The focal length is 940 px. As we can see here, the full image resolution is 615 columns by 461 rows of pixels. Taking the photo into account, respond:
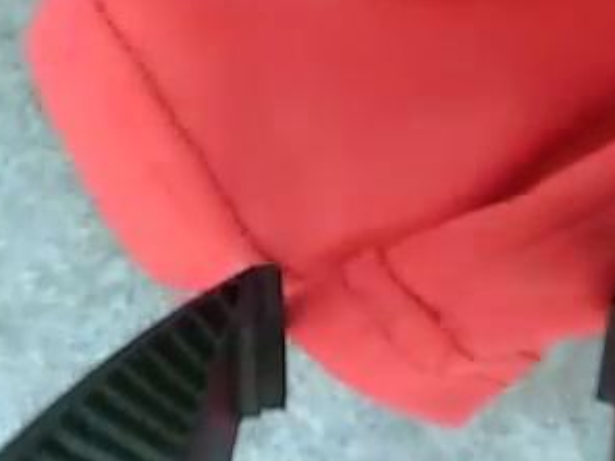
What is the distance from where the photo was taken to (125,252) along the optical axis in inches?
6.70

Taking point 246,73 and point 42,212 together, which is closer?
point 246,73

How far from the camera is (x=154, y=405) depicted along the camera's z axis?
10.4cm

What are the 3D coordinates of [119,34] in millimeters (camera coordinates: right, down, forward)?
(-29, -30, 142)

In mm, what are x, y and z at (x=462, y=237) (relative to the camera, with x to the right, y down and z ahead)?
(22, 1, 133)

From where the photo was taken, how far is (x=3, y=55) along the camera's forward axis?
158mm

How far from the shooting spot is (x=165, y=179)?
0.149m

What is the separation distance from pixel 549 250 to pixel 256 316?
0.042m

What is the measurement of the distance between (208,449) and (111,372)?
0.54 inches

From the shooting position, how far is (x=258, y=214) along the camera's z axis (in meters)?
0.147

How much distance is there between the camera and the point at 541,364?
163 millimetres

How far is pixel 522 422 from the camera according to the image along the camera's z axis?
168 millimetres

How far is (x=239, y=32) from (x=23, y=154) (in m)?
0.052

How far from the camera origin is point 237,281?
0.126 m

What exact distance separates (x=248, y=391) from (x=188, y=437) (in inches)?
0.86

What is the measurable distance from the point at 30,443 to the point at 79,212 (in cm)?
7.6

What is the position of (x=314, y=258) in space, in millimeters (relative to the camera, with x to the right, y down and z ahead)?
(1, 4, 144)

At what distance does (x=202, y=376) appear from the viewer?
0.357 ft

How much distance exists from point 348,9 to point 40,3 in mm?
56
